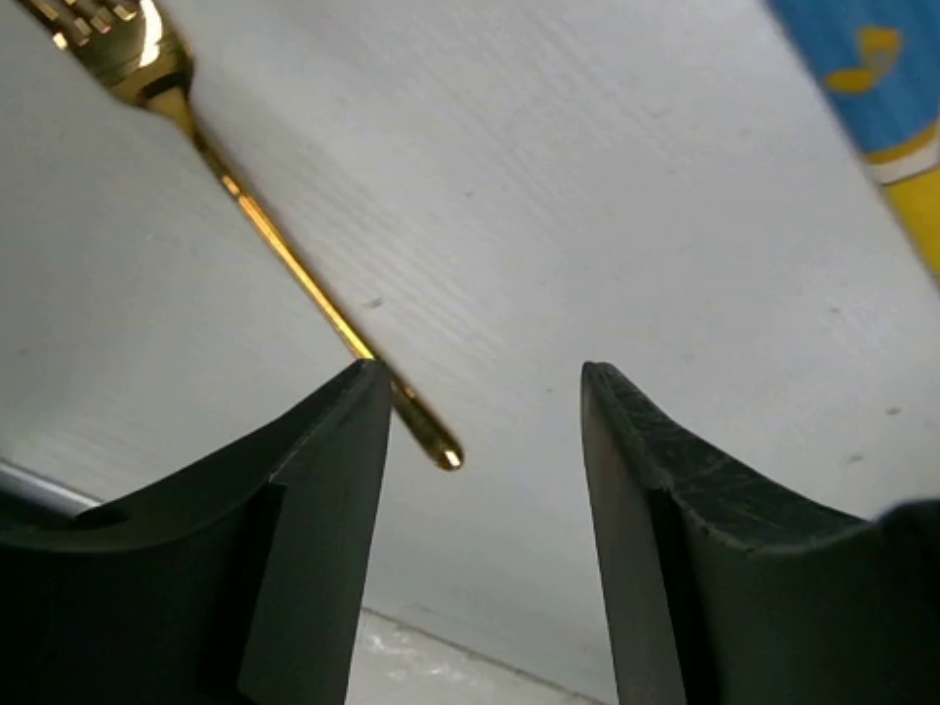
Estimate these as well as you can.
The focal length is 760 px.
Query: How far forward until the jaws are level with the fork at [96, 12], in cm? Answer in JSON.
Result: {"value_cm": 7.5}
Query: Compared with the jaws, is the fork at [96, 12] on the left or the right? Answer in JSON.
Result: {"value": "left"}
